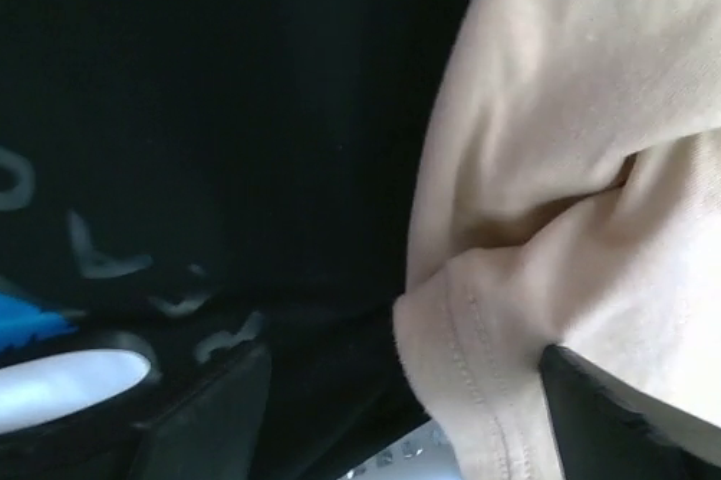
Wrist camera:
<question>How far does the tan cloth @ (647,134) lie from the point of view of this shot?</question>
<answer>about 135 millimeters</answer>
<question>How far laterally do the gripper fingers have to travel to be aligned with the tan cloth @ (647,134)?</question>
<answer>right by 59 millimeters</answer>
